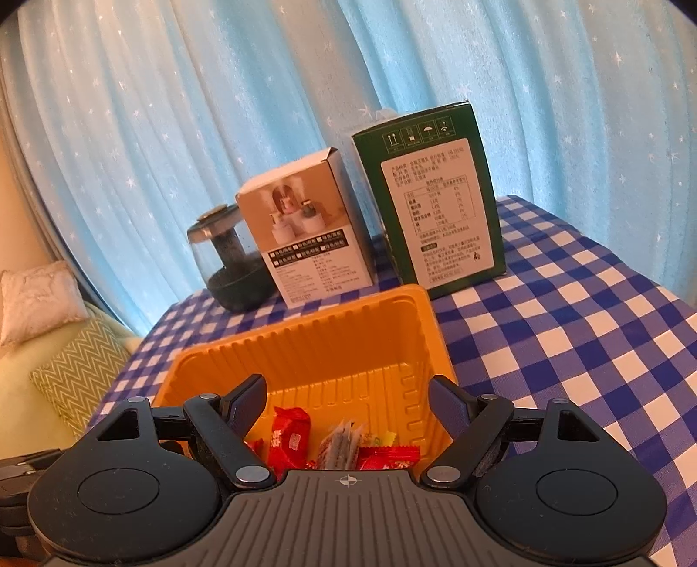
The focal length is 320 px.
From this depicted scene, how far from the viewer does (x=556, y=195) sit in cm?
58.1

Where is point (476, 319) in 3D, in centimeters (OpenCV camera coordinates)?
(13.2, 1.8, 31.4)

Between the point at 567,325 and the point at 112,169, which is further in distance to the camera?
the point at 112,169

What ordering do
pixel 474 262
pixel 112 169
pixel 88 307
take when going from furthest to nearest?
pixel 88 307
pixel 112 169
pixel 474 262

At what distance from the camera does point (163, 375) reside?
0.439m

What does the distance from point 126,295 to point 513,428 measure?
144.4cm

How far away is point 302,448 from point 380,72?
2.177ft

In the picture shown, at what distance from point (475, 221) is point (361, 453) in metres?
0.257

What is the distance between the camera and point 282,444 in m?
0.234

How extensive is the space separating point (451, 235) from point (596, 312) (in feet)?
0.576

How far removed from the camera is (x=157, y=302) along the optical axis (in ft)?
3.624

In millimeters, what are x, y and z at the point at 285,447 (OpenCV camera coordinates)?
(-48, 113, 233)

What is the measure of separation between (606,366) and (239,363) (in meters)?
0.347

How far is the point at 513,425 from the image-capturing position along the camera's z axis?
0.081 metres

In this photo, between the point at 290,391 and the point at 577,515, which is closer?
the point at 577,515

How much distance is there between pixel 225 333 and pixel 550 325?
0.445m

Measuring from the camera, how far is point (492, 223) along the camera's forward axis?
1.072 ft

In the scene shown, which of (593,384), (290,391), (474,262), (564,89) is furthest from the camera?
(564,89)

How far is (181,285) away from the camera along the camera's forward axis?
0.981 metres

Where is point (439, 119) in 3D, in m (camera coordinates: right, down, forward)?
(0.089, -0.176, 0.272)

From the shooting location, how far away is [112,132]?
0.682 m

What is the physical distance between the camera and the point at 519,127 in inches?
19.21

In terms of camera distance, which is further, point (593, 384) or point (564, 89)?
point (564, 89)
